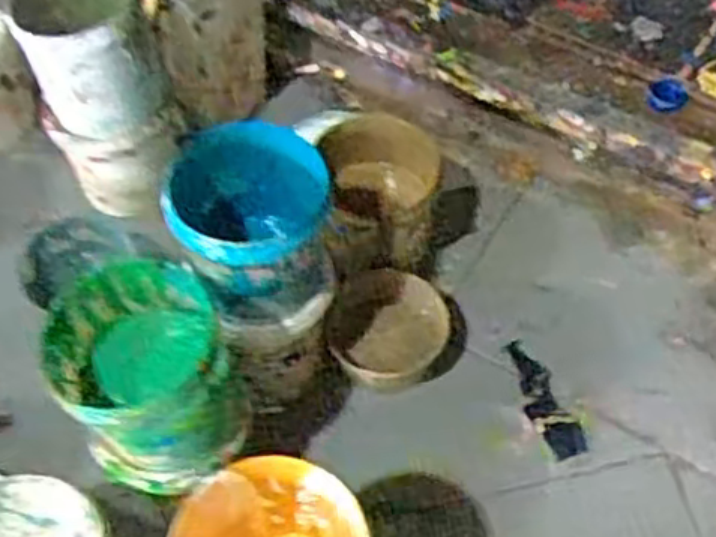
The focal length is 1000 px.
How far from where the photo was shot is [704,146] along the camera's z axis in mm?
937

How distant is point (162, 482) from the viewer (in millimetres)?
769

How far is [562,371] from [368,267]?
20.5 cm

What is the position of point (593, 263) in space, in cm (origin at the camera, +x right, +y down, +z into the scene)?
(24.1, -0.5, 102.2)

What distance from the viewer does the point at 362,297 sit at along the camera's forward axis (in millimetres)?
932

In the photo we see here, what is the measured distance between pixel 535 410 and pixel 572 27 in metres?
0.401

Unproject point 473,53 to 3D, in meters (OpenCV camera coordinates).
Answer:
(0.116, -0.217, 1.007)

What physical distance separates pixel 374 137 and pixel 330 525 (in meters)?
0.422

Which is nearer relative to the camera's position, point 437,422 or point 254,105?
point 437,422

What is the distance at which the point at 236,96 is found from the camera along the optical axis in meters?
1.103

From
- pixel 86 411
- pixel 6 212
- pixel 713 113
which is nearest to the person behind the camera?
pixel 86 411

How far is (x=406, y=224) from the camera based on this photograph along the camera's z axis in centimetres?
97.3

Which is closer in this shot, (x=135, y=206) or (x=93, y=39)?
(x=93, y=39)

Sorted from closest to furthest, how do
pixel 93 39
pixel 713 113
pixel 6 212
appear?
1. pixel 93 39
2. pixel 713 113
3. pixel 6 212

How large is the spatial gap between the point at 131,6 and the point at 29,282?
28.4 cm

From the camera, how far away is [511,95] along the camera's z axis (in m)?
0.989

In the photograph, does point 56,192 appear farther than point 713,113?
Yes

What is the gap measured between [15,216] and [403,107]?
44.9 centimetres

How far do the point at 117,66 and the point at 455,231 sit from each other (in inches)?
14.31

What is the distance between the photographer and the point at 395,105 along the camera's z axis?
45.92 inches

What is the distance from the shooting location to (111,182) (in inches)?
39.61

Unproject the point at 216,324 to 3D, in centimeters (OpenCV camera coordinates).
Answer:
(-11.2, 4.5, 79.6)

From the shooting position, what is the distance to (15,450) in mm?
913
